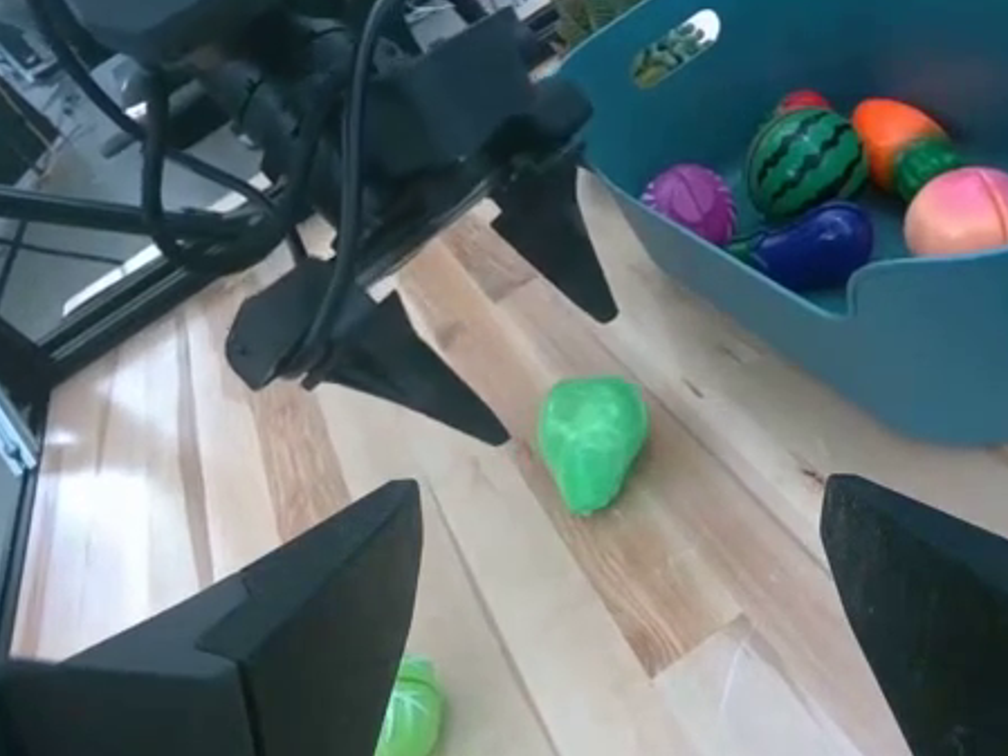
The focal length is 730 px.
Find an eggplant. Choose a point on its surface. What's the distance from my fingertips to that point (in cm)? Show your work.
Where the fingertips would meet: at (626, 504), depth ≈ 10.9 cm
Eggplant: at (818, 243), depth ≈ 34.9 cm
Ahead = object depth - fingertip depth = 34.9 - 10.9 = 24.0 cm
Right of the fingertips ≈ 11.5 cm
Down from the fingertips ≈ -8.4 cm
Total distance = √(ahead² + right² + down²) = √(24.0² + 11.5² + (-8.4)²) = 27.9 cm
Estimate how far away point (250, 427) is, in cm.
48.7
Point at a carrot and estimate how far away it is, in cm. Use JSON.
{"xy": [896, 131], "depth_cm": 36.6}
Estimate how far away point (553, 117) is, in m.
0.305
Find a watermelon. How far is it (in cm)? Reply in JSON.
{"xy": [813, 160], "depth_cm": 36.1}
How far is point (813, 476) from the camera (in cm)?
30.1
